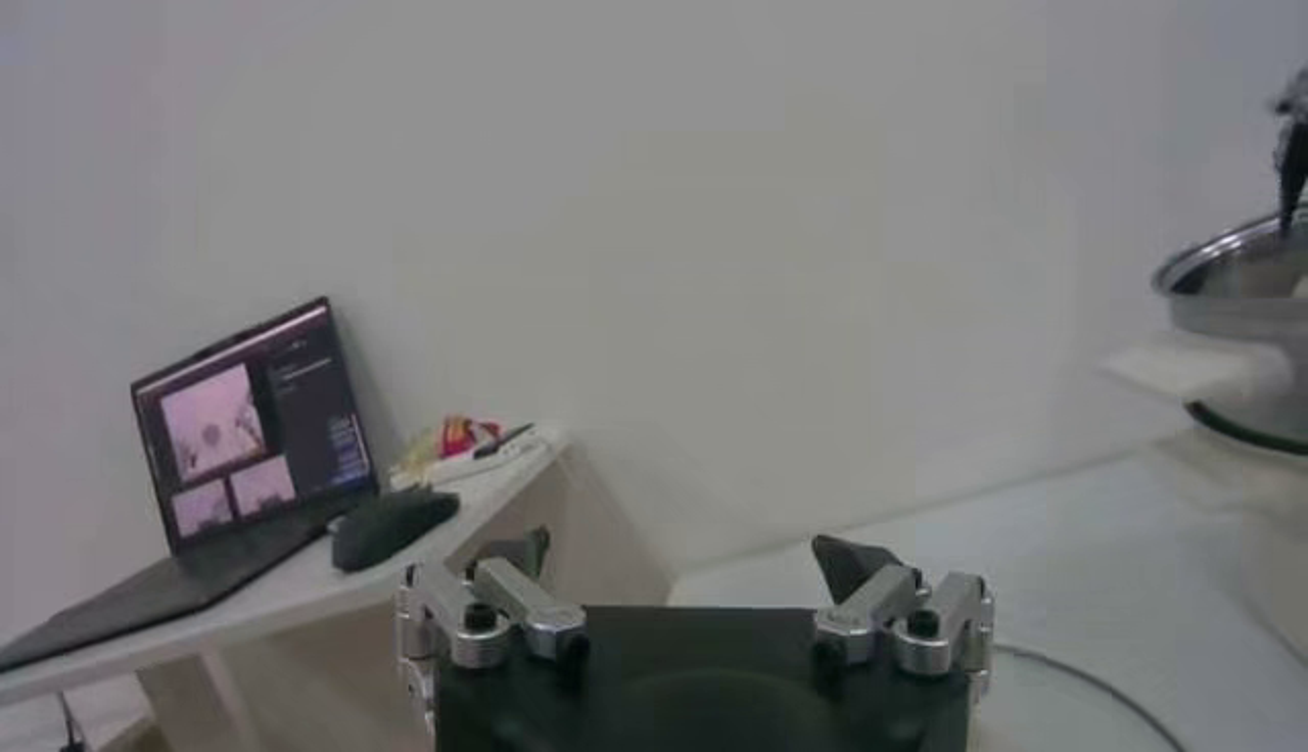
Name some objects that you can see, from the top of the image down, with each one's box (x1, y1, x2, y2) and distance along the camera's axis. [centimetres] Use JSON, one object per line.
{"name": "metal pot", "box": [1153, 204, 1308, 456], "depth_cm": 41.5}
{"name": "black laptop", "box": [0, 298, 378, 670], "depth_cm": 87.3}
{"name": "black computer mouse", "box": [333, 488, 460, 572], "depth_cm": 51.8}

